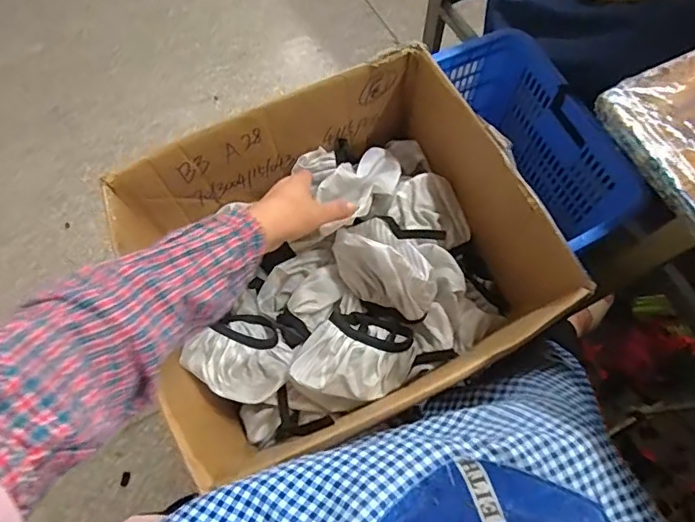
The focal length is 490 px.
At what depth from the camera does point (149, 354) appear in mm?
348

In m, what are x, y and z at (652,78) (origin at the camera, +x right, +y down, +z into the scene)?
(0.204, -0.122, 0.329)

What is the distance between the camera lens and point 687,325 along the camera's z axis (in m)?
0.960

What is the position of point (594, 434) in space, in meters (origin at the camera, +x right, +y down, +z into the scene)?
(0.191, 0.134, 0.380)

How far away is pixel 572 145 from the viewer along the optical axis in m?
0.924

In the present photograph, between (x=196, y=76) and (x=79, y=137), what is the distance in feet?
1.094

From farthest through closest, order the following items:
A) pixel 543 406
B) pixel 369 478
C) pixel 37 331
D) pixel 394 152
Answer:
pixel 394 152 → pixel 543 406 → pixel 369 478 → pixel 37 331

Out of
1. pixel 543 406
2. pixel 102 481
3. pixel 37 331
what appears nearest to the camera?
pixel 37 331

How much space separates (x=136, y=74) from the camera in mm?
1281

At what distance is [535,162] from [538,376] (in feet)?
2.279

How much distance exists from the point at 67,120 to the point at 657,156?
1.338 meters

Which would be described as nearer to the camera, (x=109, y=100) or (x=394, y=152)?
(x=394, y=152)

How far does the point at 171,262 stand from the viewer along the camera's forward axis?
38.0cm

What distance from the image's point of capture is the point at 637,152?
0.312 metres

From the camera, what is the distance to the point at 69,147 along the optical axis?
1245mm

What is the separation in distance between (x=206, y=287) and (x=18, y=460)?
18.4cm

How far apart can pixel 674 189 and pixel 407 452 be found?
0.248 metres

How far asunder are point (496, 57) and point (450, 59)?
0.114m

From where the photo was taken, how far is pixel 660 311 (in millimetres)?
999

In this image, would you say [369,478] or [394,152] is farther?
[394,152]

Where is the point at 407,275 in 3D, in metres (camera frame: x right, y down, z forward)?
(0.067, 0.016, 0.545)

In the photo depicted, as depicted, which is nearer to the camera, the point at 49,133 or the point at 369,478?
the point at 369,478

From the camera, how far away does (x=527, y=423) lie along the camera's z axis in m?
0.392
